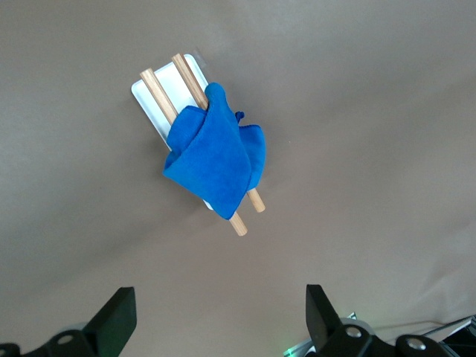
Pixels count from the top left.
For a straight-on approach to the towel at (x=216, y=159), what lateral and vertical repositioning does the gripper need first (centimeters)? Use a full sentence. Move the gripper 1.9 cm to the left and 7.2 cm up.
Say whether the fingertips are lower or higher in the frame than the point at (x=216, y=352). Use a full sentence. In the frame, the fingertips appear higher than the point at (x=216, y=352).
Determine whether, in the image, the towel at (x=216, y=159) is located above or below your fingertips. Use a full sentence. In the image, the towel at (x=216, y=159) is above the fingertips.
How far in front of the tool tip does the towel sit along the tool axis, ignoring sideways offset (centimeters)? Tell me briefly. The towel: 19.5 cm.
